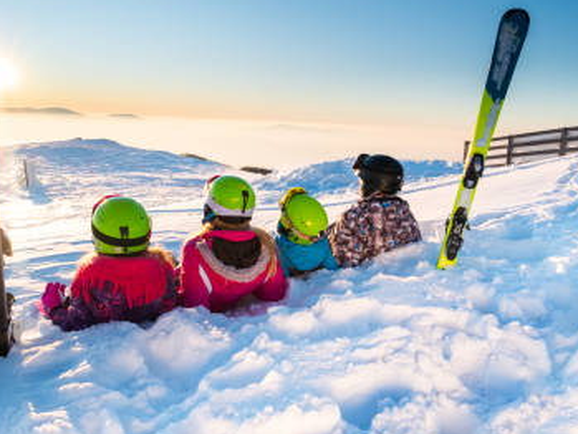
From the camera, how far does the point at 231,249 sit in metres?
3.50

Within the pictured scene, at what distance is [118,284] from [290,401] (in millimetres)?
1624

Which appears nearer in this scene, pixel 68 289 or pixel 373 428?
pixel 373 428

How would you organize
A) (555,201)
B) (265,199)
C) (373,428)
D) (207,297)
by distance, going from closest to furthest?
(373,428)
(207,297)
(555,201)
(265,199)

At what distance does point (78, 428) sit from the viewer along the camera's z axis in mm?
2123

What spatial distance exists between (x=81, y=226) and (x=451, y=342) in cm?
1025

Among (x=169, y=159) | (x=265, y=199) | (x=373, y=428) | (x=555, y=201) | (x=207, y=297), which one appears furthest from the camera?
(x=169, y=159)

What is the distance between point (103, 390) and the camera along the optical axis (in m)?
2.43

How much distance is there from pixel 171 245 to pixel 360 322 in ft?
17.5

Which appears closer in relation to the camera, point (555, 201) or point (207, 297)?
point (207, 297)

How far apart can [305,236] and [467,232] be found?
1839mm

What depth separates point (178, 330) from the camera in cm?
300

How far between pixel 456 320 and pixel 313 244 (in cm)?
168

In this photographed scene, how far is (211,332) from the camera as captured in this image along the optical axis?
10.00 ft

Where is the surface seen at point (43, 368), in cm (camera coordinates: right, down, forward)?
(-143, 89, 269)

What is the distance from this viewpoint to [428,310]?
305 cm

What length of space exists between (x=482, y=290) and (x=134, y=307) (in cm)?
256

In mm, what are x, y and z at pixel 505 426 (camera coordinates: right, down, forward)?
(1044, 1008, 2106)

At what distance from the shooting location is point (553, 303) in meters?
3.15

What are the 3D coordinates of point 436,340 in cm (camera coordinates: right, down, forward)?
(91, 76, 272)

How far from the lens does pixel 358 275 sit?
4104 millimetres

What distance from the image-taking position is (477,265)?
390cm

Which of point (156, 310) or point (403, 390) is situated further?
point (156, 310)
